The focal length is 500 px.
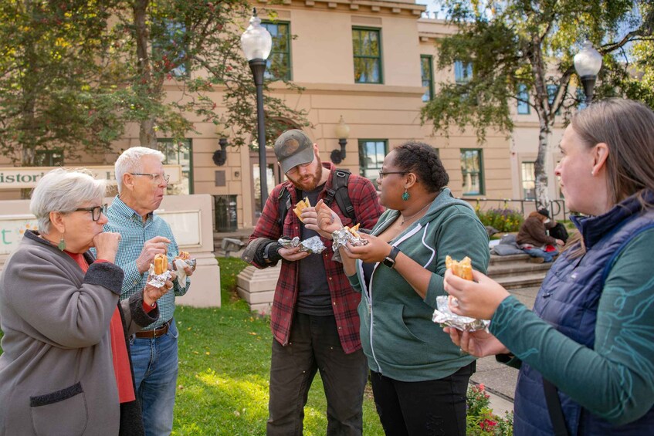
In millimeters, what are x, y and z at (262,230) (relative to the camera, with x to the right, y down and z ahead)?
(-463, 89, 3578)

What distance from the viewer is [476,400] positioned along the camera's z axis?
13.5 feet

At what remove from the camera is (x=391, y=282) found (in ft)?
8.13

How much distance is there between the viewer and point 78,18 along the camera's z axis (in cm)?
1109

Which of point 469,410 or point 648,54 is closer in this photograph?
point 469,410

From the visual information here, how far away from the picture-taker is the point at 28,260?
203cm

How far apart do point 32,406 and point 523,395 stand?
73.3 inches

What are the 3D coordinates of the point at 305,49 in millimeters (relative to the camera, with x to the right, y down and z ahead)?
(-755, -5879, 17297)

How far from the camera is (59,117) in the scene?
12.6 metres

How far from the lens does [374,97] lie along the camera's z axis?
18266 millimetres

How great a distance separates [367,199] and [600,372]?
2.17 m

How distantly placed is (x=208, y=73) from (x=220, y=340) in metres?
8.97

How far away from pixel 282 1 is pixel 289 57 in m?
3.04

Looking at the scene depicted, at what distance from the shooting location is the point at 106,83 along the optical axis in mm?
12898

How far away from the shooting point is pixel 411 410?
2.38 m

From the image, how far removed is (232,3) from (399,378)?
11.0 metres

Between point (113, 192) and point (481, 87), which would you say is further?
point (481, 87)

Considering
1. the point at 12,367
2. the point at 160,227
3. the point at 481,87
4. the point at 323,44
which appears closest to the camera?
the point at 12,367

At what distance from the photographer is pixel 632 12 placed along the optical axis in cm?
1427

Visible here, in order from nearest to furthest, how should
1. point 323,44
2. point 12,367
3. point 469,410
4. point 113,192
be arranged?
point 12,367 → point 469,410 → point 113,192 → point 323,44

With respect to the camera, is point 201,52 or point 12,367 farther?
point 201,52

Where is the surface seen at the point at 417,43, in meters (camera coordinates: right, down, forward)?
(3.45, -6.66, 18.91)

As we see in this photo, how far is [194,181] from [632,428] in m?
16.0
